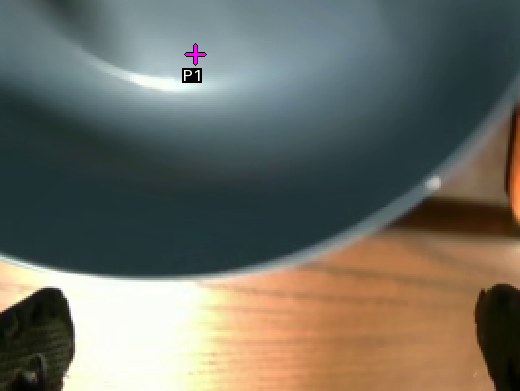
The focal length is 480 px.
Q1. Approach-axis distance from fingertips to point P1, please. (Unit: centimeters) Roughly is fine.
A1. 8

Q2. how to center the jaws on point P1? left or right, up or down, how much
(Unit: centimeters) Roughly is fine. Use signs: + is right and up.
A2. -2, 3

